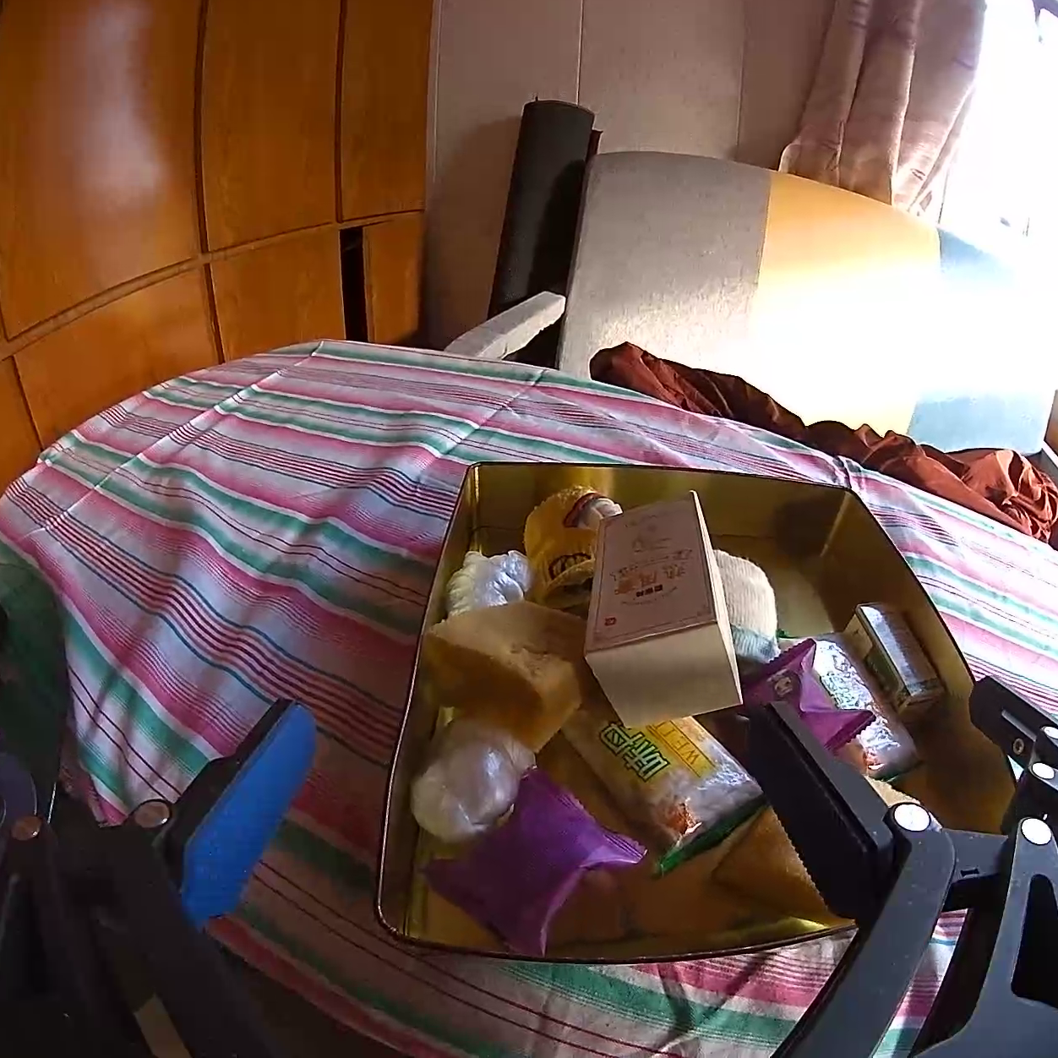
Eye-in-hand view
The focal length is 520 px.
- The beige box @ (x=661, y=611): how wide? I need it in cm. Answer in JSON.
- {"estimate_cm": 5.3}
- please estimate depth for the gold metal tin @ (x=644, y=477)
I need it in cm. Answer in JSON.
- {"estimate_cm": 32.9}
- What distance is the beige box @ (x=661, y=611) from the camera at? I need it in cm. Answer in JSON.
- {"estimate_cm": 18.4}
